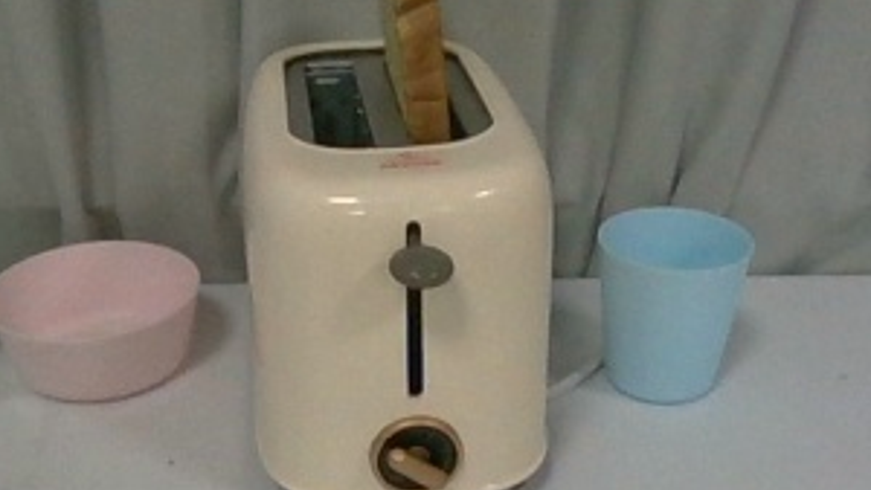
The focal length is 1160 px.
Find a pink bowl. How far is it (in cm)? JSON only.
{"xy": [108, 291], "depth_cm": 67.1}
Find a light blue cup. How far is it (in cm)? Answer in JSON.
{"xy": [669, 297], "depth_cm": 56.0}
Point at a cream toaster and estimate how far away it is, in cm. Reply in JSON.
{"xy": [399, 259], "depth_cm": 43.7}
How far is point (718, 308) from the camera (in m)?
0.565
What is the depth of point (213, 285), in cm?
71.8
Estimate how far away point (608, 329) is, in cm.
60.1
